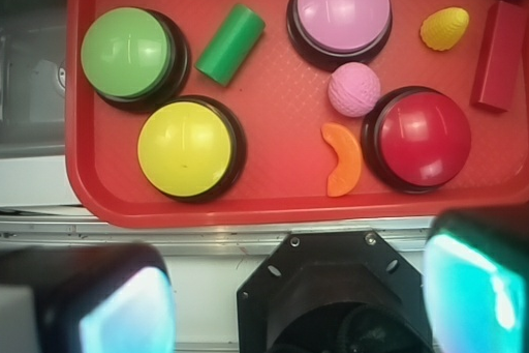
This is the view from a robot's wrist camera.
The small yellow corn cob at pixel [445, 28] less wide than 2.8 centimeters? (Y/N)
N
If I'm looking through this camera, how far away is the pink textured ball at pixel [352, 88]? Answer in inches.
It's about 10.2 inches away.
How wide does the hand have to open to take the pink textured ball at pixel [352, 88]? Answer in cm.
4.1 centimeters, roughly.
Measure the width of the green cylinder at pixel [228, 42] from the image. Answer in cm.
It's about 3.0 centimeters across.
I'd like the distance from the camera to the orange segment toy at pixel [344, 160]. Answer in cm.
27.9 centimeters, roughly.
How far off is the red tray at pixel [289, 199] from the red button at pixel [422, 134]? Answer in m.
approx 0.118 meters
